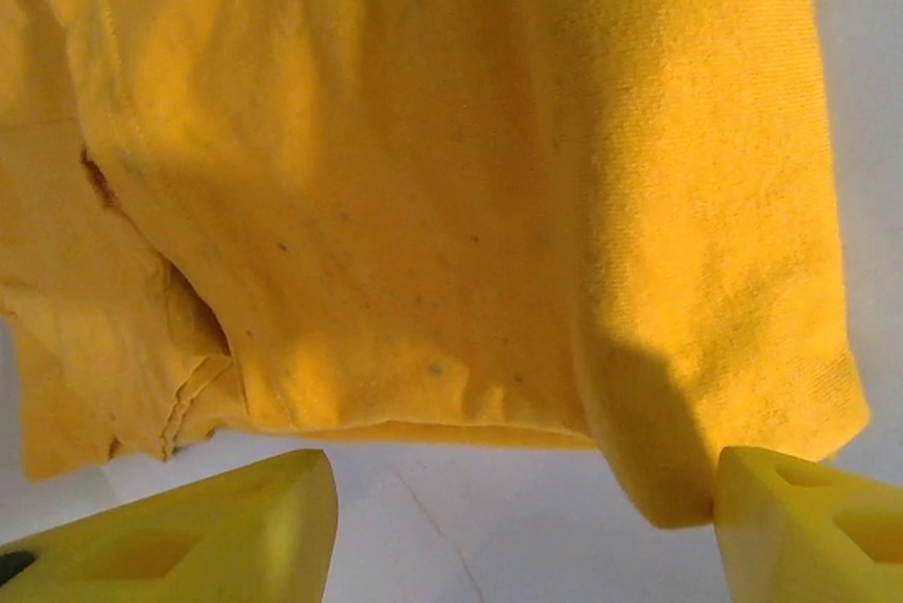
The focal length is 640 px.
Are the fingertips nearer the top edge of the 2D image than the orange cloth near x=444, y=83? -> No.
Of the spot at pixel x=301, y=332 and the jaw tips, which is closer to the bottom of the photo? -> The jaw tips are nearer the bottom of the photo than the spot at pixel x=301, y=332.
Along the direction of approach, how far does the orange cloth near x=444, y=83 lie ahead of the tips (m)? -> 0.064 meters in the pointing direction.
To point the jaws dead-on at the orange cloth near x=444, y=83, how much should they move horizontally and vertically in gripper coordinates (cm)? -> To line the gripper up with the orange cloth near x=444, y=83 in its own frame, it should move 1.6 centimeters to the left and 4.5 centimeters up.
